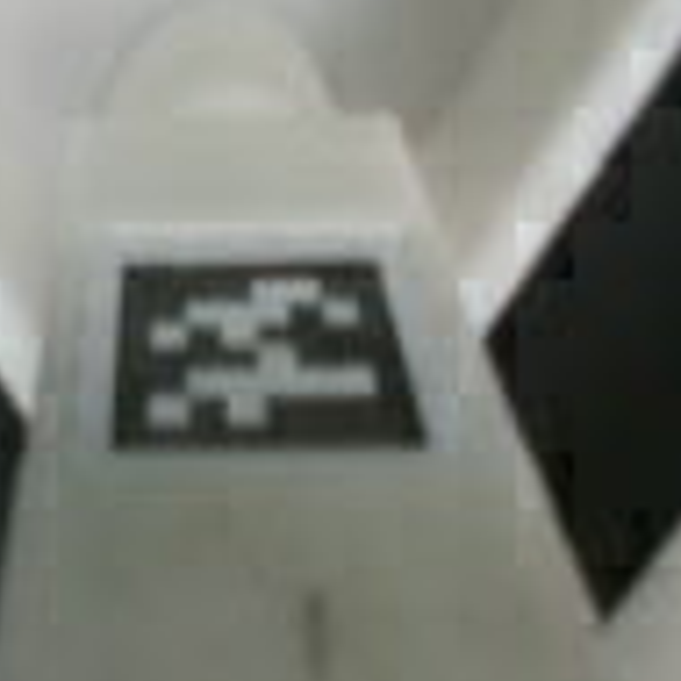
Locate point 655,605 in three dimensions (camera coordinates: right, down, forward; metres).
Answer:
(0.039, 0.019, 0.147)

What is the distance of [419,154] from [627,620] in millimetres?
43

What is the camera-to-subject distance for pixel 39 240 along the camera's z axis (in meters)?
0.128

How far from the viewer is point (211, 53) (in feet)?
0.438

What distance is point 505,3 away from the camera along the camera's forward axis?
0.140 meters

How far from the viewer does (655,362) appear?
0.504 ft

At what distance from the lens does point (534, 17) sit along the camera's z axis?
0.458 feet

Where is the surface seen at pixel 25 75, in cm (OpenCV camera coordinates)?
(-3.7, -1.8, 13.2)

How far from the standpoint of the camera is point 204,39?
13.4 cm

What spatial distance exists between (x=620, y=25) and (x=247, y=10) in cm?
4.2

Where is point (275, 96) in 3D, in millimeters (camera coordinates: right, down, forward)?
(-8, -16, 135)

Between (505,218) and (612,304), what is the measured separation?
0.020 metres

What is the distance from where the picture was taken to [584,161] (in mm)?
133

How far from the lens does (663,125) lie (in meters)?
0.147

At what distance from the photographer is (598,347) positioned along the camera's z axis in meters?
0.152
